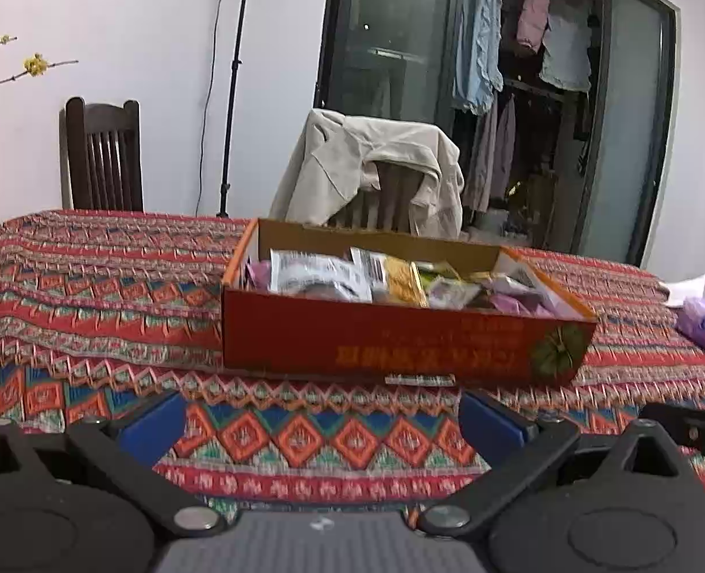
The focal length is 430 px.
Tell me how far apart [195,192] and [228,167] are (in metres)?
0.190

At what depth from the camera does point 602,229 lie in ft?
8.153

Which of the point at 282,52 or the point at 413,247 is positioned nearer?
the point at 413,247

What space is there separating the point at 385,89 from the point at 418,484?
2.166 m

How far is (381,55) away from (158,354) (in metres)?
2.112

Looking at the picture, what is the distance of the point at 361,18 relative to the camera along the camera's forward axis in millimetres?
1894

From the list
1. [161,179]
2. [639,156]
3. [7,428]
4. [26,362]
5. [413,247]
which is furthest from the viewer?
[639,156]

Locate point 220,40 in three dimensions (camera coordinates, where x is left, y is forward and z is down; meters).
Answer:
(0.563, 1.597, -1.082)

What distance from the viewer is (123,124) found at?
3.337ft

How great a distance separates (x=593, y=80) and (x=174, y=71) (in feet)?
9.741

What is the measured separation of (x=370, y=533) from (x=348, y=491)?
0.191 meters

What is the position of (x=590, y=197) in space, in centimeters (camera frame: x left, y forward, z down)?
(-150.4, 236.8, -55.3)

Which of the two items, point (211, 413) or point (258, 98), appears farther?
point (258, 98)

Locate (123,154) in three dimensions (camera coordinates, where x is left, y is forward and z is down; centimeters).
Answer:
(63.9, 104.8, -37.5)

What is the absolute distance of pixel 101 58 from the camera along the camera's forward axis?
2.706 ft

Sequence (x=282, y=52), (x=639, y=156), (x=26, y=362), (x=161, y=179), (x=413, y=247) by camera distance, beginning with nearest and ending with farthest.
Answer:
(x=26, y=362)
(x=413, y=247)
(x=161, y=179)
(x=282, y=52)
(x=639, y=156)

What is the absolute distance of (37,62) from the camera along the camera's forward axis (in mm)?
400

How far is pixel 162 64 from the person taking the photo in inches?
48.68

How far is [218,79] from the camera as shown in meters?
1.662

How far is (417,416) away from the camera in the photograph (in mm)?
307

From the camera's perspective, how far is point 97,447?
0.073 metres

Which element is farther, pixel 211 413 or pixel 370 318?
pixel 370 318

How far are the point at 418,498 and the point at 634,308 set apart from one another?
0.596 m
